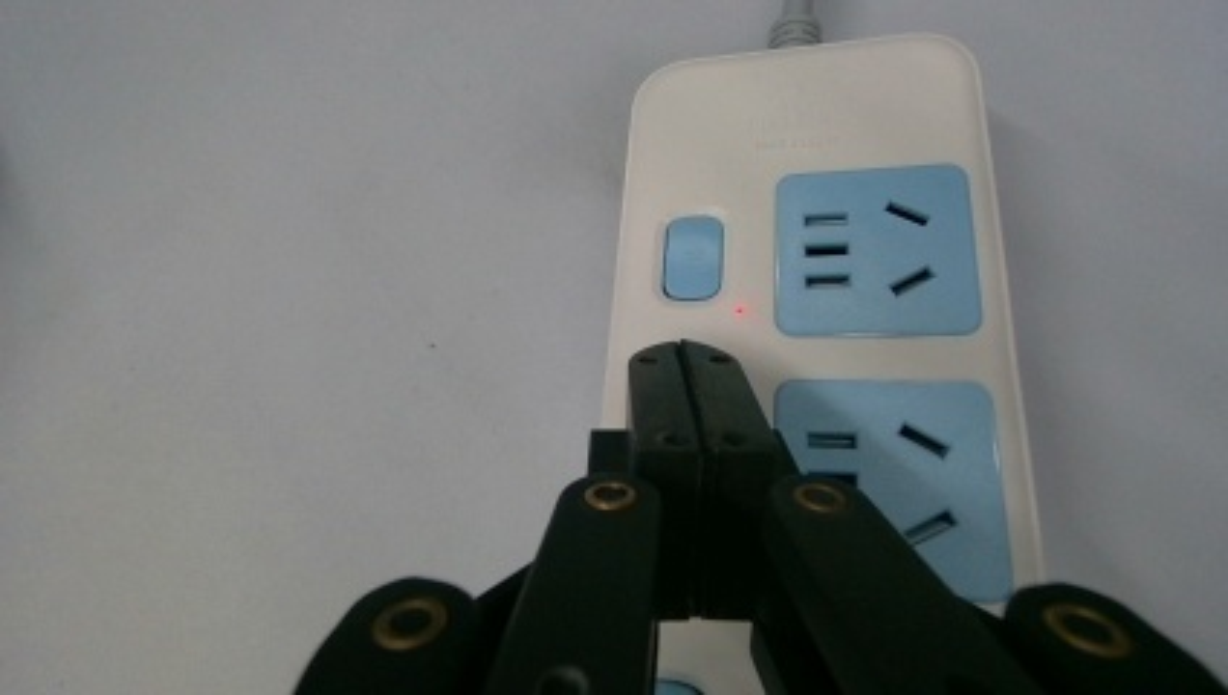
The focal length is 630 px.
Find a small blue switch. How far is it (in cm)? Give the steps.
Position in the image: (693, 233)
Edges: (664, 257), (722, 257)
Size in pixels = 722 - 664 = 58 px
Actual size ≈ 1.1 cm
Distance from the camera = focal length * actual size / size in pixels = 630 * 1.1 / 58 = 11.9 cm
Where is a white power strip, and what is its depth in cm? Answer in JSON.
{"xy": [812, 238], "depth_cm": 11.7}
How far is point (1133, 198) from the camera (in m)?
0.13
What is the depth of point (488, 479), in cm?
14.8
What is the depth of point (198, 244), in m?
0.20
